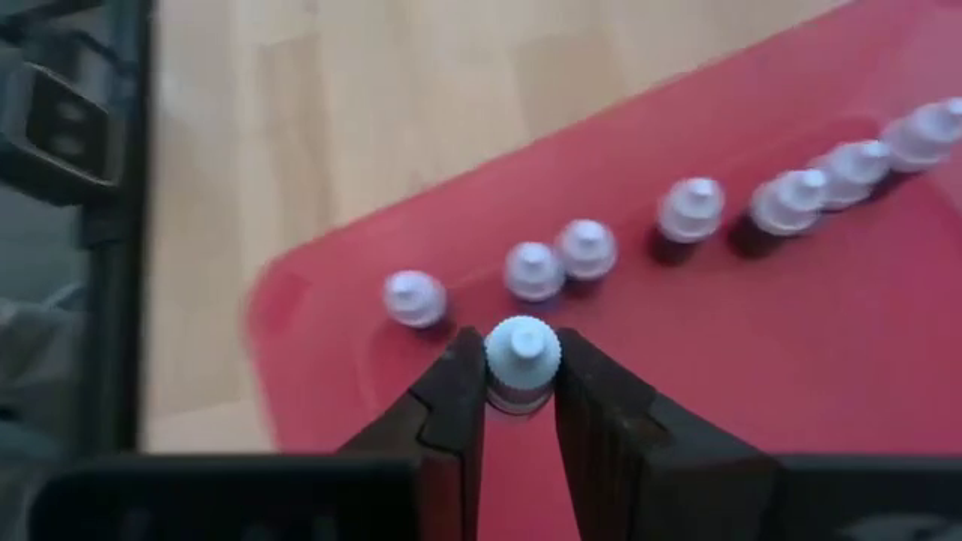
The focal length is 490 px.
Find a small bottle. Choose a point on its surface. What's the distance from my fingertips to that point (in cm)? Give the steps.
Where the fingertips would meet: pixel (527, 352), depth ≈ 10.9 cm
Small bottle: pixel (693, 203), depth ≈ 15.2 cm
Ahead = object depth - fingertip depth = 15.2 - 10.9 = 4.3 cm
Right of the fingertips ≈ 5.6 cm
Down from the fingertips ≈ -3.9 cm
Straight-line distance = sqrt(ahead^2 + right^2 + down^2) = sqrt(4.3^2 + 5.6^2 + (-3.9)^2) = 8.1 cm
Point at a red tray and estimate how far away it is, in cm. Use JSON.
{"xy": [800, 343], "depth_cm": 17.5}
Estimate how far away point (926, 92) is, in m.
0.18
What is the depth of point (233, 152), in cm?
23.8
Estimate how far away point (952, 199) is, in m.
0.18
